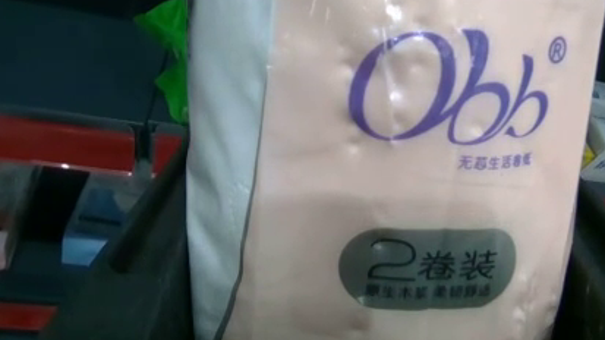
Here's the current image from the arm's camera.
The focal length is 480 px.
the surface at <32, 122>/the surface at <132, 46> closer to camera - the surface at <32, 122>
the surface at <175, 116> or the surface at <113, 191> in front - the surface at <175, 116>
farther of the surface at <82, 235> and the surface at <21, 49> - the surface at <82, 235>
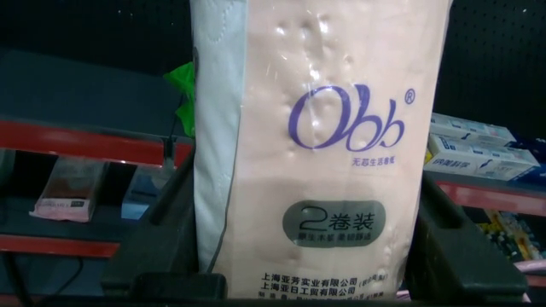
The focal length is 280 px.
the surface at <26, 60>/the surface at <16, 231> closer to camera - the surface at <26, 60>
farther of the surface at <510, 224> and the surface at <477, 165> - the surface at <510, 224>
